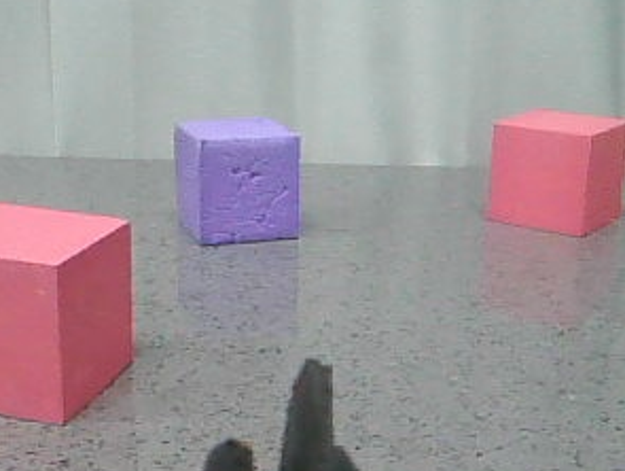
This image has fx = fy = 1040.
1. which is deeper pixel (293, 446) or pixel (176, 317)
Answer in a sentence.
That's pixel (176, 317).
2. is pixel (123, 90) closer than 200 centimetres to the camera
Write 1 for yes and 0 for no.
1
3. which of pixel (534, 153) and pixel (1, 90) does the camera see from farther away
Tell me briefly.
pixel (1, 90)
